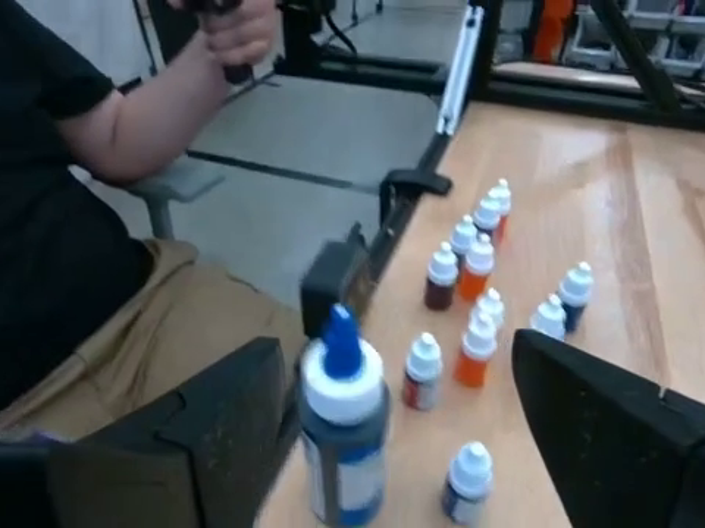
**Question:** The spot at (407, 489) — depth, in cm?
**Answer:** 22.4 cm.

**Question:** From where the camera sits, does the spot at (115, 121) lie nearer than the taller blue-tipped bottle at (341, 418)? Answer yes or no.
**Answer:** No.

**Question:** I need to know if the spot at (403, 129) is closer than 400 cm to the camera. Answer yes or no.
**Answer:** Yes.

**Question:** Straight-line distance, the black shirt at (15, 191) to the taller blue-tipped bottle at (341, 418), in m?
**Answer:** 0.457 m.

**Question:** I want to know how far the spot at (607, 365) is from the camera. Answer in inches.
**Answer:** 3.3 in.

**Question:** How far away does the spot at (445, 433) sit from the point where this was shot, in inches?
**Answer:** 9.7 in.

